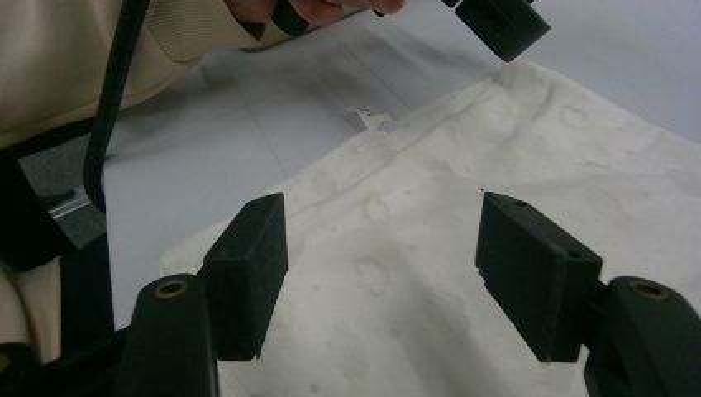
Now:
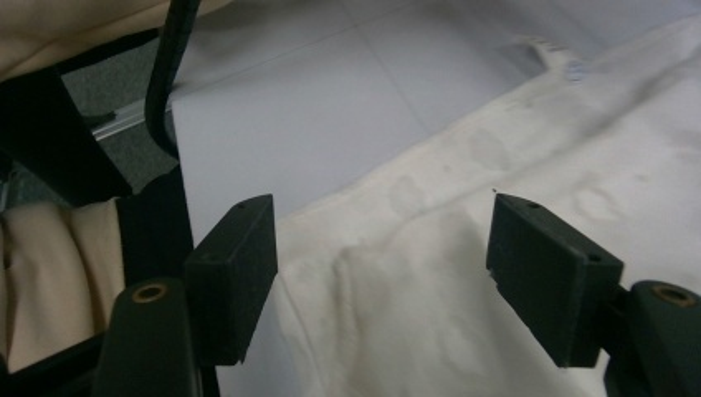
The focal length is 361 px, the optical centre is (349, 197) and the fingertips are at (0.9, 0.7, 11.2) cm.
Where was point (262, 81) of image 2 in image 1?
[175, 149]
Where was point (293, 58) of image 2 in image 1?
[200, 131]
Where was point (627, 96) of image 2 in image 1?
[412, 142]
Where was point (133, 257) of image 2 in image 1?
[71, 303]
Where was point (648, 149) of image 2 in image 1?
[417, 174]
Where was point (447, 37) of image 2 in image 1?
[309, 109]
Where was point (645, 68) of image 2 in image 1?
[429, 123]
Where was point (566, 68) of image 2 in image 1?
[379, 126]
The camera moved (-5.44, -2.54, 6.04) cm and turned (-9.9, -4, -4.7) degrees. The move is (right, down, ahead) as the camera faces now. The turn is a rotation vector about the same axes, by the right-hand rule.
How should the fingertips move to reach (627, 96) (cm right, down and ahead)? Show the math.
Match in image 1: (412, 142)
Lens distortion: small
Corrected for the turn = (412, 142) rotated by (9.9, 4, 4.7) degrees = (449, 81)
Parallax in x = 449 - 627 = -178 px
Pixels from centre = 449 - 349 = 100 px
Depth = (focal length * move right - pixels from centre * move ahead) / parallax = (361 * (-5.44) - 100 * 6.04) / (-178) = (-1963.84 - 604) / (-178) = -2567.84 / (-178) = 14.4 cm
Right of the camera = (x - centre x) * depth / focal length = (627 - 349) * 14.4 / 361 = 11.1 cm
Down from the camera = (y - centre y) * depth / focal length = (96 - 197) * 14.4 / 361 = -4.0 cm
Offset = (right, down, depth) - fingertips = (11.1, -4.0, 14.4) - (0.9, 0.7, 11.2) = (10.2, -4.7, 3.2) cm
Is that point where the fingertips would close? no
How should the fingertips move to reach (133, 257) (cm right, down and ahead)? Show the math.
Match in image 1: (71, 303)
Lens distortion: small
Corrected for the turn = (71, 303) rotated by (9.9, 4, 4.7) degrees = (112, 214)
Parallax in y = 214 - 257 = -43 px
Pixels from centre = 214 - 197 = 17 px
Depth = (focal length * move down - pixels from centre * move ahead) / parallax = (361 * (-2.54) - 17 * 6.04) / (-43) = (-916.94 - 102.68) / (-43) = -1019.62 / (-43) = 23.7 cm
Right of the camera: about -14.4 cm
Down from the camera: about 3.9 cm
Offset = (right, down, depth) - fingertips = (-14.4, 3.9, 23.7) - (0.9, 0.7, 11.2) = (-15.3, 3.2, 12.5) cm
Is that point where the fingertips would close? no
